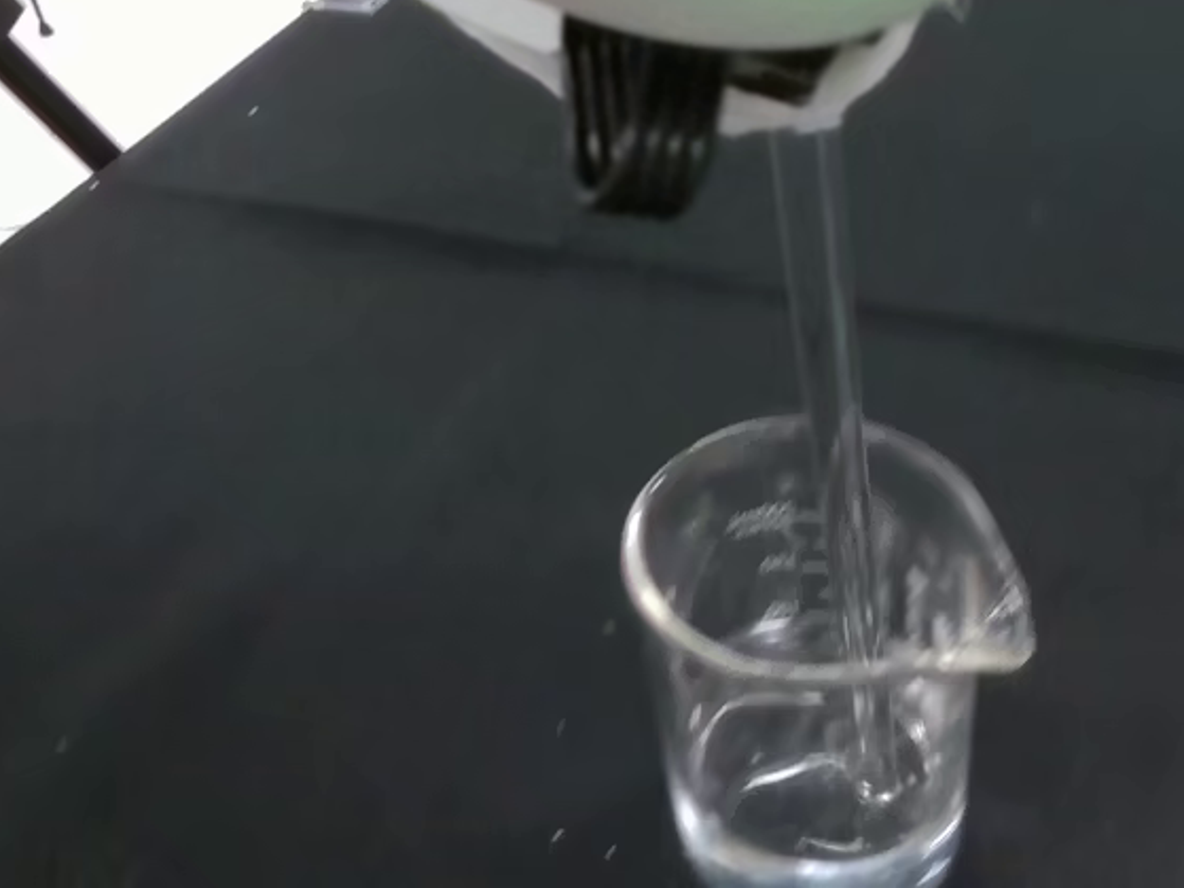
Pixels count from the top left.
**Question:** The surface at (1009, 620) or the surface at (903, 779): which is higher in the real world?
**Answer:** surface at (1009, 620)

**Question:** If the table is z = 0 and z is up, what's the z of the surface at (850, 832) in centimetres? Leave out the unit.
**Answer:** 2.3

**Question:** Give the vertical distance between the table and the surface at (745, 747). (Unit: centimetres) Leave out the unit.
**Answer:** 3.6

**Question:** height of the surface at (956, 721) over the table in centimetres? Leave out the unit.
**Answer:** 4.7

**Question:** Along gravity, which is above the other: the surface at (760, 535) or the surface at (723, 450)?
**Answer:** surface at (723, 450)

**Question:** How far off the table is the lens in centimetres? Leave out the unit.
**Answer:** 28.0

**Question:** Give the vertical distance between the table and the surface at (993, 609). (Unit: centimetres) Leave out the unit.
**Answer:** 8.8

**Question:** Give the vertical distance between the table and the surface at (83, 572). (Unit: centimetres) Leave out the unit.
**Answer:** 0.0

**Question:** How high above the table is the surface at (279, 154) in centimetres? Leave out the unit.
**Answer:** 0.0

